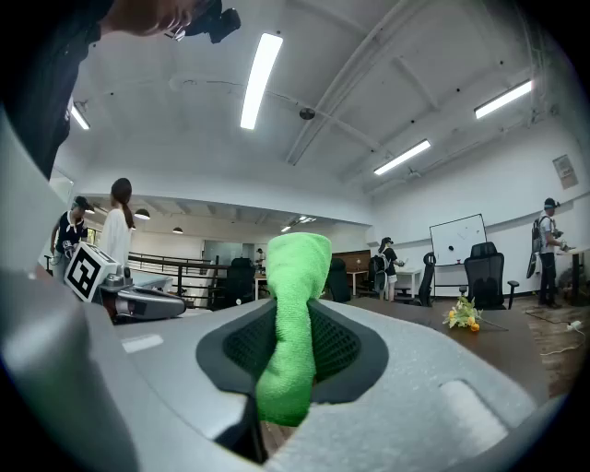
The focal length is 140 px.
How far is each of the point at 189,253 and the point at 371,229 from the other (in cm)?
710.8

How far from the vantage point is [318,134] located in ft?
7.337

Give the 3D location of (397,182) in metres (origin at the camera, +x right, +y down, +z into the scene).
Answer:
(2.756, -1.286, 3.170)

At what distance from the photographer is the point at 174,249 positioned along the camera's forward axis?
4912mm

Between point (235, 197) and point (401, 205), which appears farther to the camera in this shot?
point (401, 205)

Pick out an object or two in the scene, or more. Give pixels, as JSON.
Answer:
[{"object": "green cloth", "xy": [293, 303]}]

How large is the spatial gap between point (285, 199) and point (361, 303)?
7.760ft

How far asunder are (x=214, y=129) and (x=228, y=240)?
463.1 cm

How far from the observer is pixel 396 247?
10.893 ft

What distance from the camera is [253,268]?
2185mm

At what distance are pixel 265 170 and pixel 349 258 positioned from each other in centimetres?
406.3

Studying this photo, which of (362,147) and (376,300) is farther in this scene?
(362,147)

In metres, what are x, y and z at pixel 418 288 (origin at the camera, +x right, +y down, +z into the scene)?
(2.938, 1.387, 2.571)

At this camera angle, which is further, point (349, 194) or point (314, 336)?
point (349, 194)

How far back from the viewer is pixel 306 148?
8.506ft

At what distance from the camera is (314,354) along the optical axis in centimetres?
8.6

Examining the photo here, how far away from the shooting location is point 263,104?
177.2cm

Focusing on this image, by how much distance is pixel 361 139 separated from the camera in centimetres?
229.2
